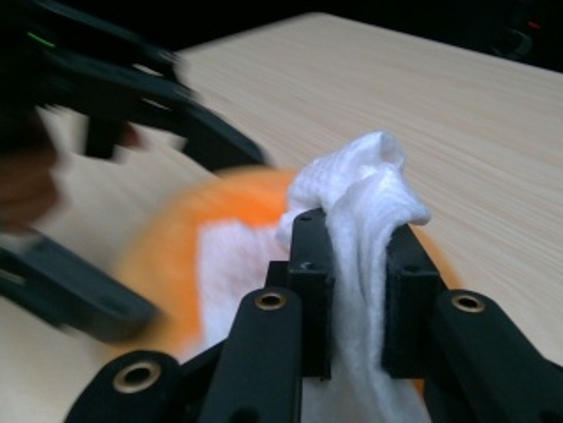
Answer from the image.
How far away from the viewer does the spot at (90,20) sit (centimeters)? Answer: 16.2 cm.
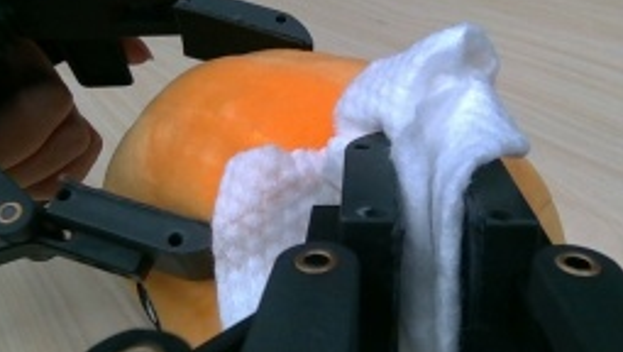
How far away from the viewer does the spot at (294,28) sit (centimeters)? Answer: 15.1 cm.
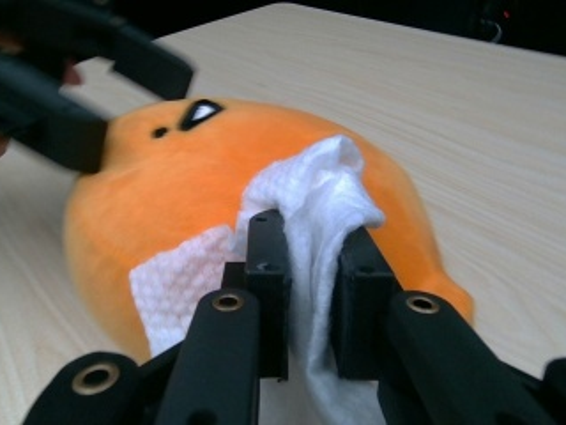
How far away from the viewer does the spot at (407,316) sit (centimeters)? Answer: 6.5 cm.
